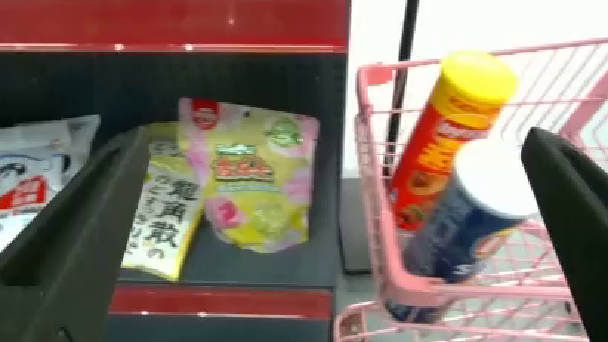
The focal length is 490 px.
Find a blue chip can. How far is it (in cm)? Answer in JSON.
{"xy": [462, 224], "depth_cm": 35.7}
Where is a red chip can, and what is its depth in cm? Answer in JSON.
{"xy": [443, 138], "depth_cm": 46.2}
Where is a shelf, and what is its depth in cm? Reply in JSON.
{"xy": [90, 17], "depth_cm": 32.8}
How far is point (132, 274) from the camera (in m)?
0.639
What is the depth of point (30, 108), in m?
0.808
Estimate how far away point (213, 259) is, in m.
0.657
